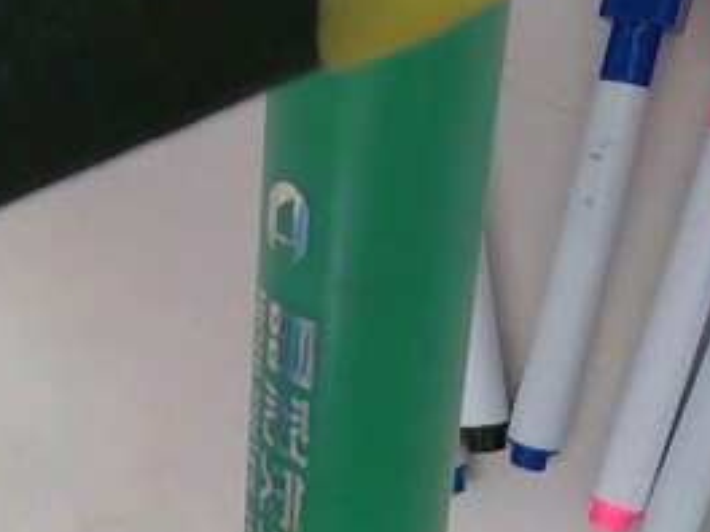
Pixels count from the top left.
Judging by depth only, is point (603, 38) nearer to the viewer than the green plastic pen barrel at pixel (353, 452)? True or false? False
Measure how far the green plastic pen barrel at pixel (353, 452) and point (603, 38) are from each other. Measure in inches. 5.6 inches
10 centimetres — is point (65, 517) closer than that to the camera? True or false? False
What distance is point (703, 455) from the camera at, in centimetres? 18.4 centimetres
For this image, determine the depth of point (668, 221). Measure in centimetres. 19.3 centimetres
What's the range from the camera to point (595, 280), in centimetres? 19.3 centimetres
